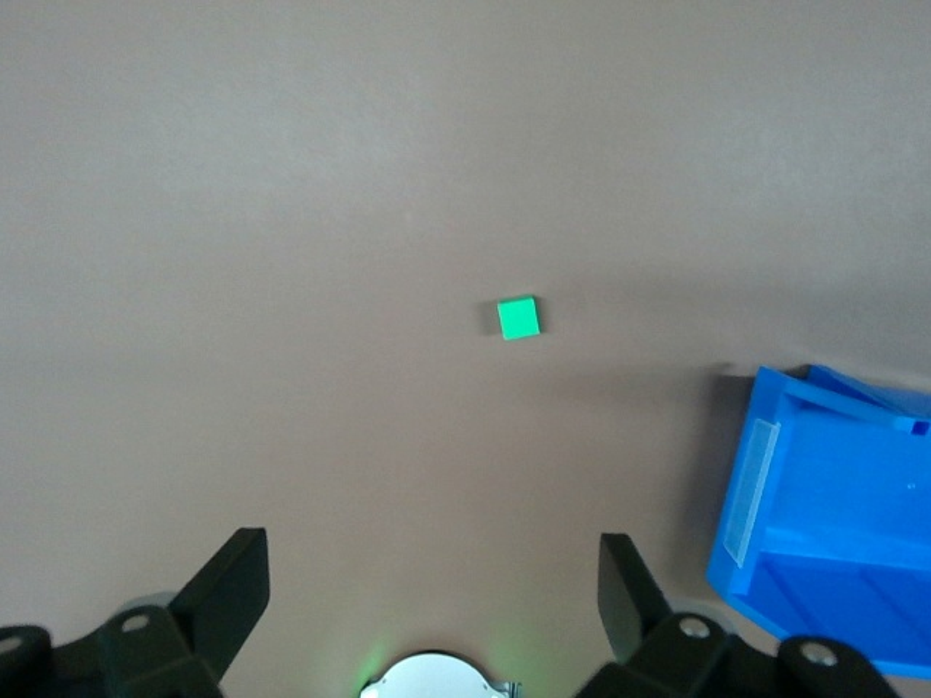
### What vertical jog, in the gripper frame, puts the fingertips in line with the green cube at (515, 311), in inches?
Up: 2.8 inches

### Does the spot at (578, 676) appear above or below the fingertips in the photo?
Below

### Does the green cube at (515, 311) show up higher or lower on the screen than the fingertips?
Higher

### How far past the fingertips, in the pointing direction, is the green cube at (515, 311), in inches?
15.9 inches

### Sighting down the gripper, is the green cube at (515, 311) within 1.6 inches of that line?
Nope

